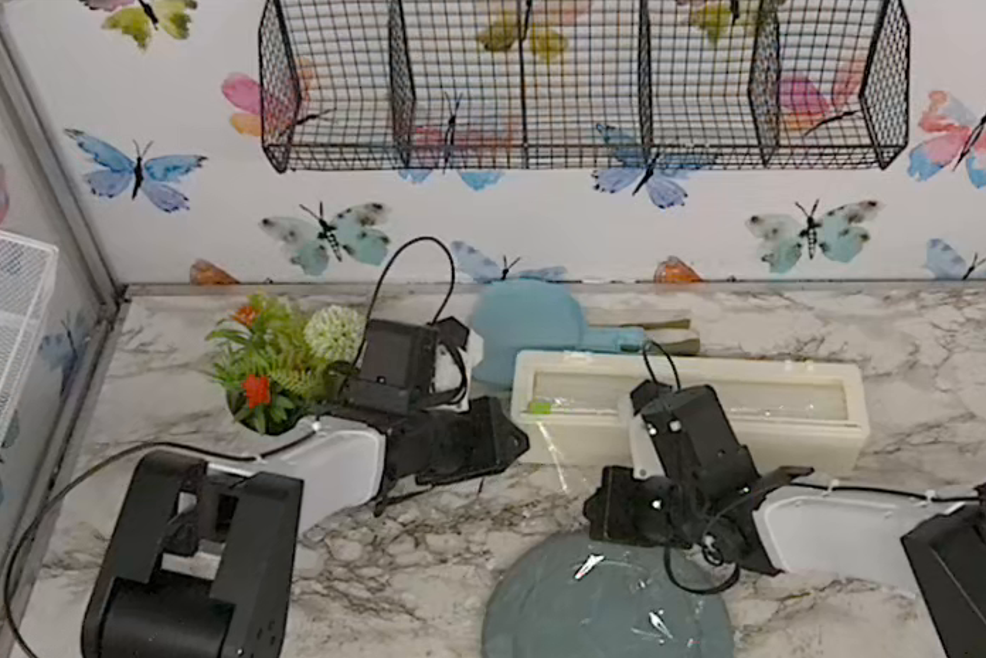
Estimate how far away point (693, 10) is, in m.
0.963
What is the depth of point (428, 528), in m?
1.033
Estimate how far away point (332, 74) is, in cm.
101.6
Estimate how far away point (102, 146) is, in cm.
112.0
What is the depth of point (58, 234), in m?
1.166
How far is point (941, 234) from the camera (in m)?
1.221
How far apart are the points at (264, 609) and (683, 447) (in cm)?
38.1
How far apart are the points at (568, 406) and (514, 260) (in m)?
0.279
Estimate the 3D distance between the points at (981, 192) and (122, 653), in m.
0.982
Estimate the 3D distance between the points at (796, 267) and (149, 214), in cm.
73.7
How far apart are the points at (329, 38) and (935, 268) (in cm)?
73.5
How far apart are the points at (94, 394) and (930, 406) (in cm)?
91.0
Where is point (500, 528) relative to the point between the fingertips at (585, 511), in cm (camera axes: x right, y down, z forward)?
-8.2, 1.7, 0.7
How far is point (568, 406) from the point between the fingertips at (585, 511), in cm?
10.2
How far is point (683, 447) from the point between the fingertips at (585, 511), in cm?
21.1
